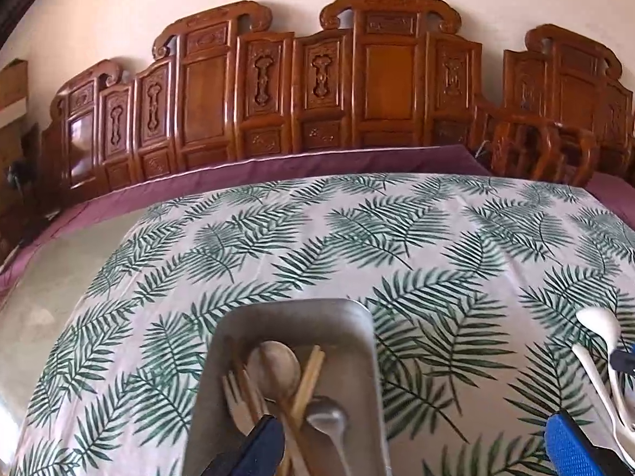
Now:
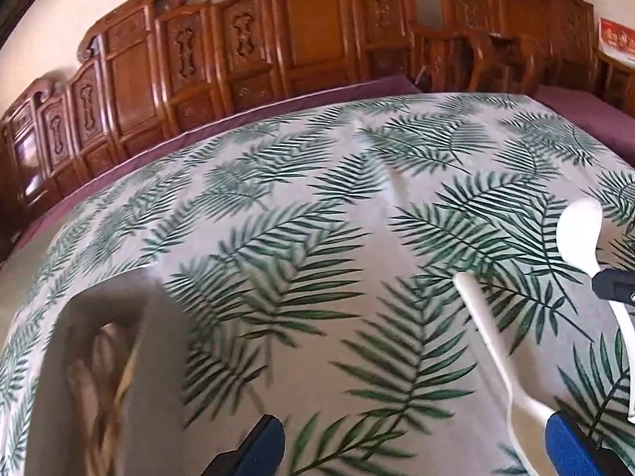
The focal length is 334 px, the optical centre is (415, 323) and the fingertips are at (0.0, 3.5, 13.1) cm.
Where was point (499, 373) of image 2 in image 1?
[606, 409]
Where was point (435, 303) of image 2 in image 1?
[562, 364]
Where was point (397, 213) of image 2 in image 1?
[521, 292]
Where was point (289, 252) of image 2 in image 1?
[449, 311]
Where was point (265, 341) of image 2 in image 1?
[448, 380]
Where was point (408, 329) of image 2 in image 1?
[550, 380]
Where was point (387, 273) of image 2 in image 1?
[527, 339]
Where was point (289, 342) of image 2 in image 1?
[469, 382]
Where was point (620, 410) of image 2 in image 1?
out of view
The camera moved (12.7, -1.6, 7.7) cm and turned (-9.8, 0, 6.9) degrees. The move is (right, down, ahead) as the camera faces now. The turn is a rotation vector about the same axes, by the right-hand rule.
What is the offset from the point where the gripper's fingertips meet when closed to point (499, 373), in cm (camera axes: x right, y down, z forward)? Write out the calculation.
Same point in image 1: (606, 409)
Lens distortion: too large to triangulate
Estimated depth: about 19.0 cm
Right of the camera = (x - centre x) * depth / focal length = (499 - 415) * 19.0 / 334 = 4.8 cm
Down from the camera = (y - centre y) * depth / focal length = (373 - 323) * 19.0 / 334 = 2.8 cm
Offset = (right, down, depth) - fingertips = (4.8, 2.8, 19.0) - (0.0, 3.5, 13.1) = (4.8, -0.7, 5.9) cm
If I closed now, would that point be between the fingertips? no
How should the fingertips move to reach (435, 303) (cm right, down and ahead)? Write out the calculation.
Same point in image 1: (562, 364)
Lens distortion: too large to triangulate
Estimated depth: about 21.9 cm
Right of the camera = (x - centre x) * depth / focal length = (435 - 415) * 21.9 / 334 = 1.3 cm
Down from the camera = (y - centre y) * depth / focal length = (303 - 323) * 21.9 / 334 = -1.3 cm
Offset = (right, down, depth) - fingertips = (1.3, -1.3, 21.9) - (0.0, 3.5, 13.1) = (1.3, -4.8, 8.8) cm
If I closed now, would that point be between the fingertips? no
